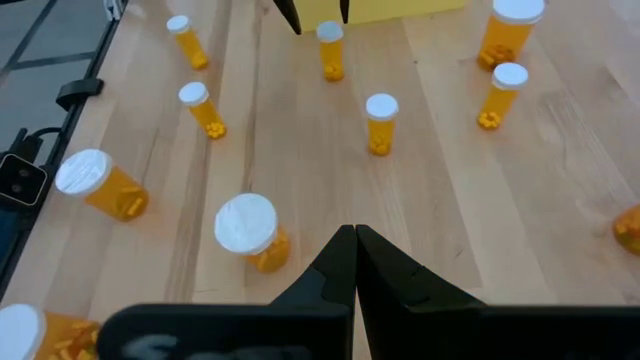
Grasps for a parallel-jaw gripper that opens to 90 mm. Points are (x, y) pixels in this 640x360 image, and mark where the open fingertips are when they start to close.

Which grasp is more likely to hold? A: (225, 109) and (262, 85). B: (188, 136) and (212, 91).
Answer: B

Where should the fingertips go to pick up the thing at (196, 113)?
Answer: [[185, 125], [225, 102]]

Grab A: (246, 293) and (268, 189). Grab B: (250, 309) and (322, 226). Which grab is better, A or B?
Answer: A

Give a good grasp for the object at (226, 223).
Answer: [[224, 267], [290, 209]]

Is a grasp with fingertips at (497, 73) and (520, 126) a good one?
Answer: Yes

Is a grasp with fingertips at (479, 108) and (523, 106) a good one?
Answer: Yes

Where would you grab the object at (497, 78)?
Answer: [[472, 91], [526, 107]]

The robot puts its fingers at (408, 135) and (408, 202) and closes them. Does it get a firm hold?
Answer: No

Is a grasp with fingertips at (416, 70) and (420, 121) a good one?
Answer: No

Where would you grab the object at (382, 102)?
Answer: [[355, 128], [408, 128]]

